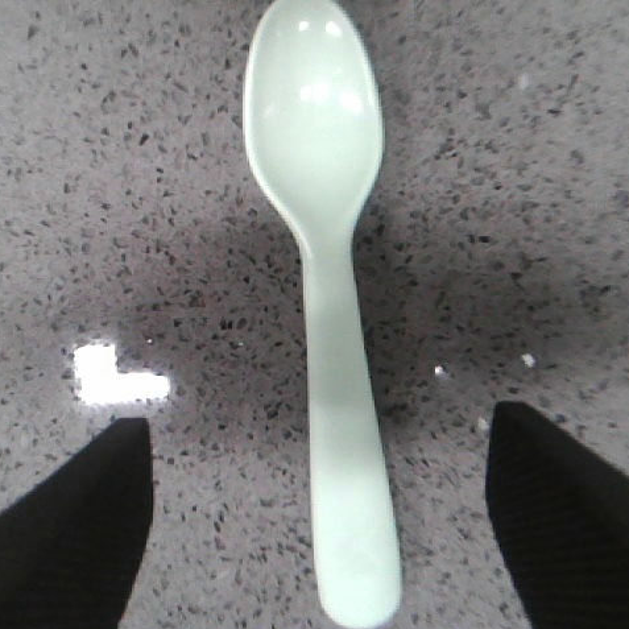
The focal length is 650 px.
Input: In this wrist-cam shot, should you move up or down to point straight at the spoon near (313, 118)?
1: down 2: up
Output: 2
Input: How much does the wrist need to advance for the fingertips to be even with the spoon near (313, 118)?
1: 2.6 cm 2: 5.3 cm 3: 7.7 cm 4: 3.7 cm
Output: 2
